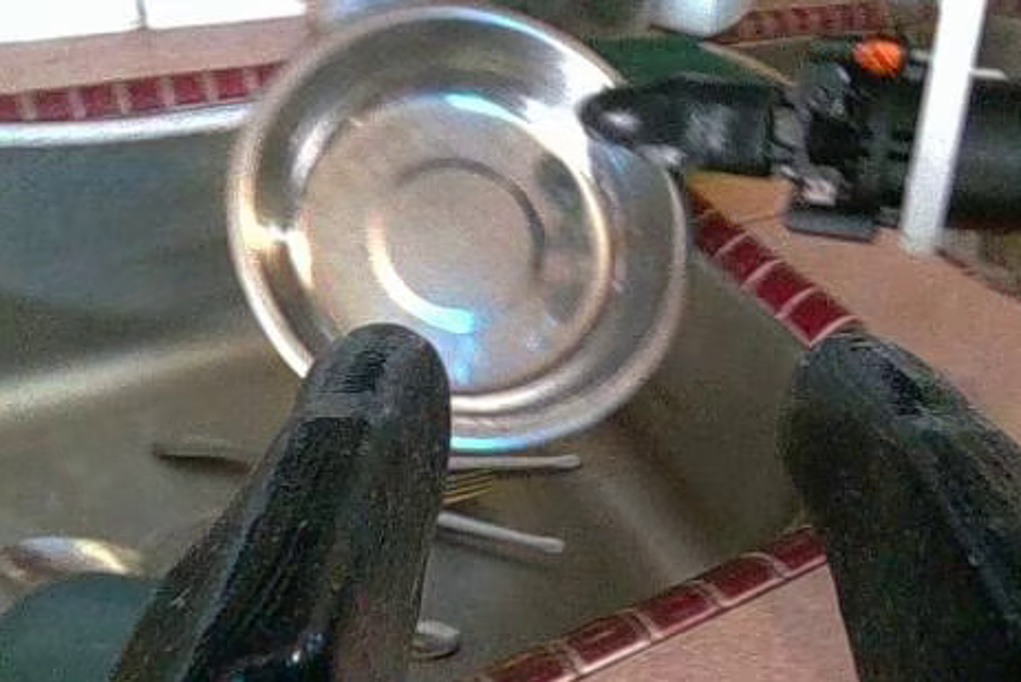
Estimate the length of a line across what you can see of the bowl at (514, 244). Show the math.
Real size ≈ 15.2 cm
Edges: (251, 116), (676, 323)
Size in the image = √((676 - 251)² + (323 - 116)²) = 473 px
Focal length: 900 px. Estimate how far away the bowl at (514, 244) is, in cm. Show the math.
Distance = focal length × real size / size in the image = 900 × 15.2 / 473 = 28.9 cm
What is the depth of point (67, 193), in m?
0.40
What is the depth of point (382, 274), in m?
0.31
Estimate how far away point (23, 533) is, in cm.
39.7
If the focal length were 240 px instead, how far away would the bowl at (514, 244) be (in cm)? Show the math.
Distance = focal length × real size / size in the image = 240 × 15.2 / 473 = 7.7 cm
